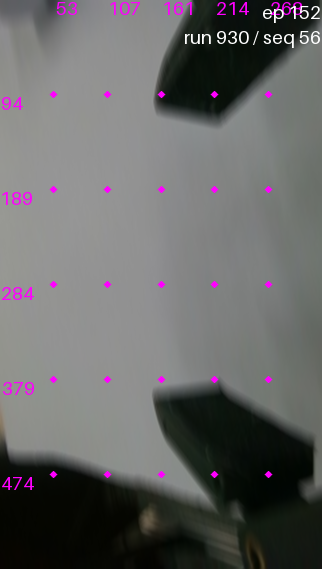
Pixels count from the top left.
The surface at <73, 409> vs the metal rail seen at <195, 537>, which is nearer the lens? The surface at <73, 409>.
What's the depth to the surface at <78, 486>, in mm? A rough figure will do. 1169 mm.
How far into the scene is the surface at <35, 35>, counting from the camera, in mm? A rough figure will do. 277 mm.
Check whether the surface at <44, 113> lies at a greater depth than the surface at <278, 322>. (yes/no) Yes.
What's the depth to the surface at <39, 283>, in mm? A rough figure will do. 302 mm.
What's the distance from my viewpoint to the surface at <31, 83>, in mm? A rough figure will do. 287 mm.
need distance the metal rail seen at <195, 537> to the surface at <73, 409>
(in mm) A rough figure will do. 1208 mm.
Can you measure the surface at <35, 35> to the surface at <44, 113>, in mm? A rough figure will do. 77 mm.
